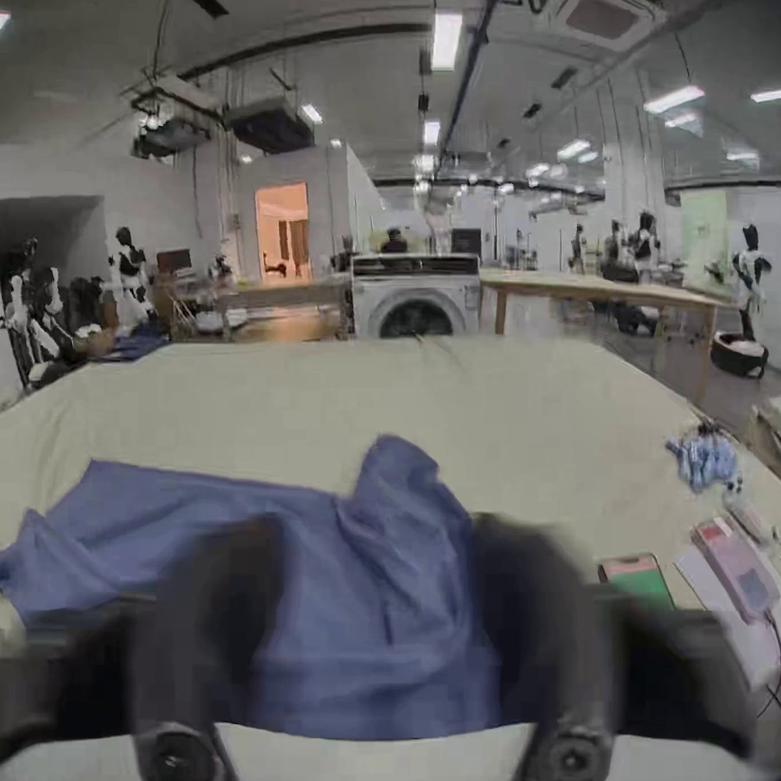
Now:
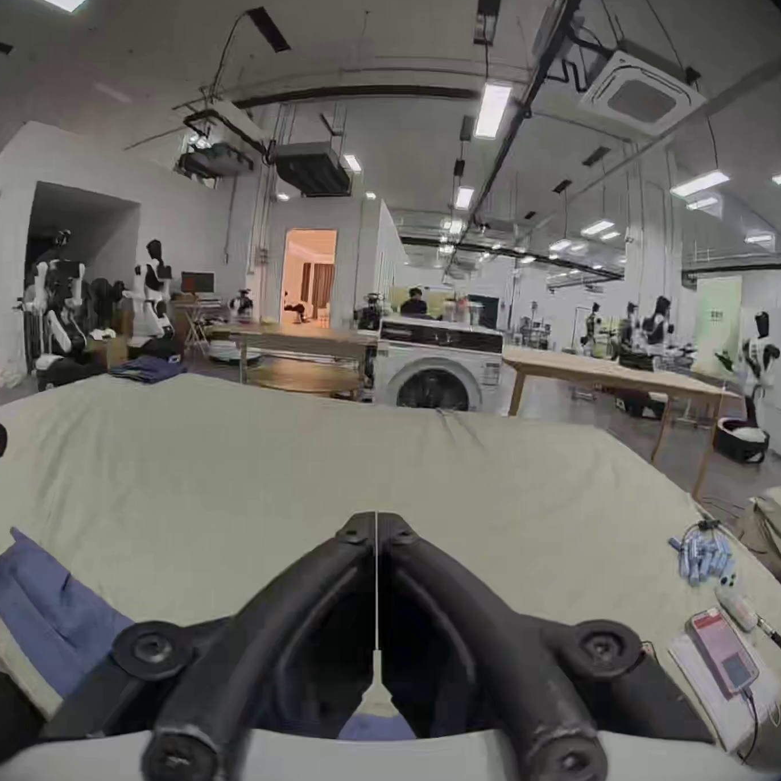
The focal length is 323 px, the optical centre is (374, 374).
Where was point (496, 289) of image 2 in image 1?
[478, 221]
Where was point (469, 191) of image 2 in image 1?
[436, 125]
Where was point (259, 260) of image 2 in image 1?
[232, 226]
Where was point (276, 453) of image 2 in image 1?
[252, 398]
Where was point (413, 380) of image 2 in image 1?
[395, 315]
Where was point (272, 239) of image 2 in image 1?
[241, 203]
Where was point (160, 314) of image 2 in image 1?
[141, 298]
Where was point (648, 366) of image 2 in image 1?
[636, 279]
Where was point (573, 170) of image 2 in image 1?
[542, 94]
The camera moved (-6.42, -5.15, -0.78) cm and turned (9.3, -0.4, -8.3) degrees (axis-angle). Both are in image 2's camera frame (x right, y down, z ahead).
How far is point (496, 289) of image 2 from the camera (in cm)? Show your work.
Same point in image 1: (478, 221)
Lens distortion: too large to triangulate
Depth ≈ 746.4 cm
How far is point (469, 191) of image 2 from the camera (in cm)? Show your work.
Same point in image 1: (436, 125)
Lens distortion: too large to triangulate
Depth ≈ 595.0 cm
